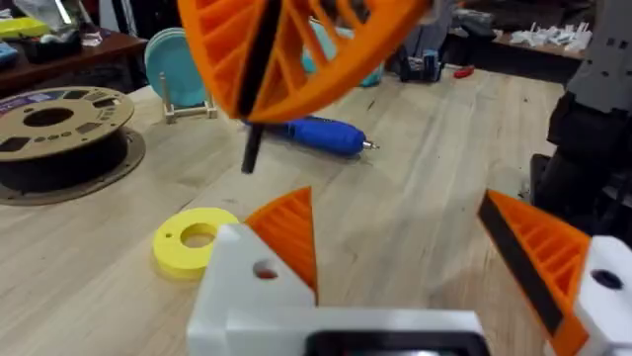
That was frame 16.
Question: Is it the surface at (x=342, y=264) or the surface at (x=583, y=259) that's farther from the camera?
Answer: surface at (x=342, y=264)

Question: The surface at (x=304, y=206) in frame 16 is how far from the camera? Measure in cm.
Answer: 17.4

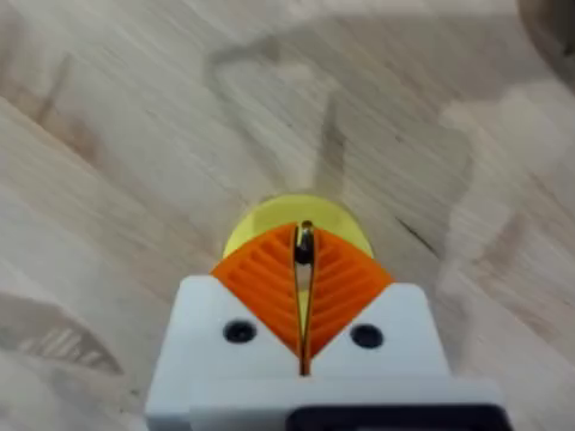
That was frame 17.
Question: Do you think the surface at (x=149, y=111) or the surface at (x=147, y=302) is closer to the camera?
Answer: surface at (x=149, y=111)

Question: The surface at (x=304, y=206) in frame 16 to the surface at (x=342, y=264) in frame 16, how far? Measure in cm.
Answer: 20.9

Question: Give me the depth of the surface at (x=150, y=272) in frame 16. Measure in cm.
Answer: 35.0

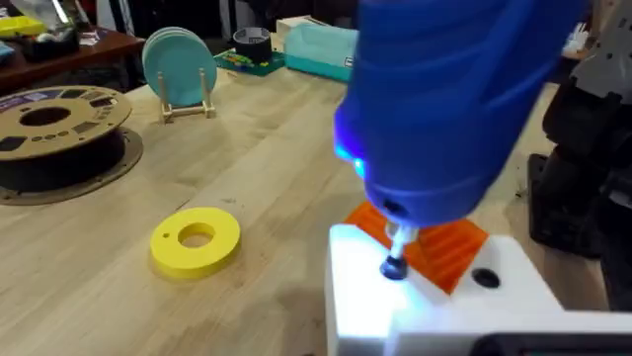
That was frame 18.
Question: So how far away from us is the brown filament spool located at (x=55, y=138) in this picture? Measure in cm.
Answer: 41.2

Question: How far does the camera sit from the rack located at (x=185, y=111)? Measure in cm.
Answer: 61.5

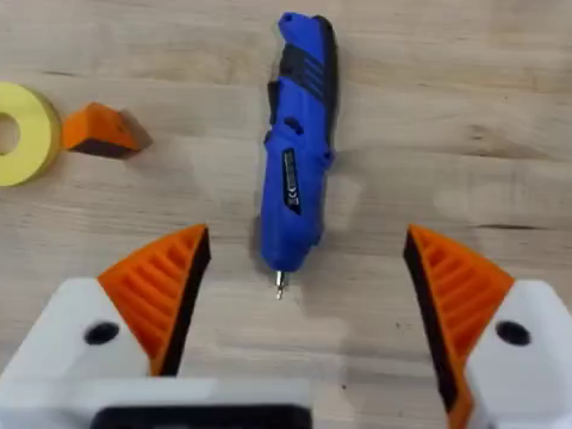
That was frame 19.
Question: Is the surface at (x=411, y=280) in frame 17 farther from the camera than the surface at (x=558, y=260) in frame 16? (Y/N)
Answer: Y

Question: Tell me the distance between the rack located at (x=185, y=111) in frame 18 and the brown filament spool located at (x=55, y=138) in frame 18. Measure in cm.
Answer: 22.8

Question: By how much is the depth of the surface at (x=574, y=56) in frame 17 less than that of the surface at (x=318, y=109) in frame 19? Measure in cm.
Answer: 11.9

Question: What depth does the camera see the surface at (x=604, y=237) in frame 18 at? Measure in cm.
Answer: 40.1

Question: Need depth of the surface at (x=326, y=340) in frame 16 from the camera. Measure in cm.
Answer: 10.4

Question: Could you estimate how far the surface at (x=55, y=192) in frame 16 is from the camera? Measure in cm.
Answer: 43.5

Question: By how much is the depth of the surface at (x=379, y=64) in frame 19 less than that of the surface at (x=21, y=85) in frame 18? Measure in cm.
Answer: 68.9

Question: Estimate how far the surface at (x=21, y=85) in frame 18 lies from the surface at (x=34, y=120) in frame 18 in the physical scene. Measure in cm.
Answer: 79.7

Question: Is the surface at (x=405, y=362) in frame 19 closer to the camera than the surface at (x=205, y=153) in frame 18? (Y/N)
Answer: Y

